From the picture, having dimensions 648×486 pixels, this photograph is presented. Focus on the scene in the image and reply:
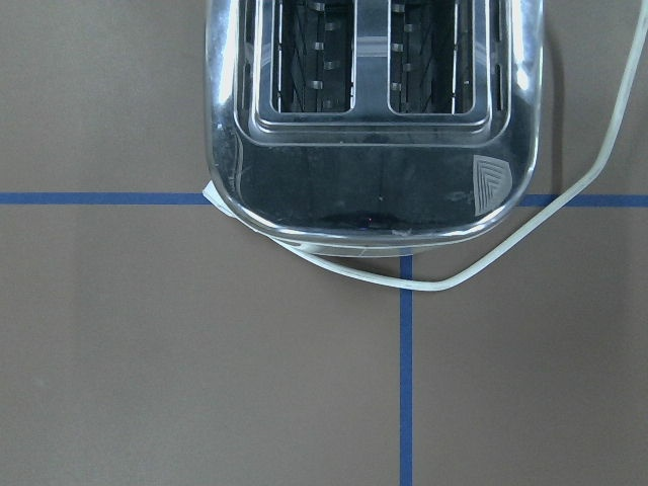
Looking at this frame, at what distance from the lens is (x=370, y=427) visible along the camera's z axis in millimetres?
388

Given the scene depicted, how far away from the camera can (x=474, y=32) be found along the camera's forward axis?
0.738 ft

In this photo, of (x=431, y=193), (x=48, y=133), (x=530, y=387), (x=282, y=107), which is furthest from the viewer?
(x=48, y=133)

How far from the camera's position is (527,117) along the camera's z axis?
0.22m

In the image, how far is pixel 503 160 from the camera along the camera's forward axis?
0.713 ft

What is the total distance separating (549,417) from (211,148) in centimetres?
32.1

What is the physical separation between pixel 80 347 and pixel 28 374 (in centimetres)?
4.8

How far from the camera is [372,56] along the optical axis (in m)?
0.22

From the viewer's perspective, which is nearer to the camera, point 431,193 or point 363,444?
point 431,193

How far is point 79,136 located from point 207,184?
11.9 cm

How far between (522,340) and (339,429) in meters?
0.16

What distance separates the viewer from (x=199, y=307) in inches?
15.75

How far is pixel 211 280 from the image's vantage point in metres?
0.40

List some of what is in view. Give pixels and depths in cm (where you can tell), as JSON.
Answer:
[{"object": "chrome toaster", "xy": [375, 112], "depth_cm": 21.8}, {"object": "white cord", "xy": [563, 199]}]

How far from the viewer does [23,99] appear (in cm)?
42.0

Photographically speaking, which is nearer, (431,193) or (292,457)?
(431,193)

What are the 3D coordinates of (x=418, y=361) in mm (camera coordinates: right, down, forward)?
(41, 94, 391)

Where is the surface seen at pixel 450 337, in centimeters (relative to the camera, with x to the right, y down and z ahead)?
(6.6, 7.5, 39.2)
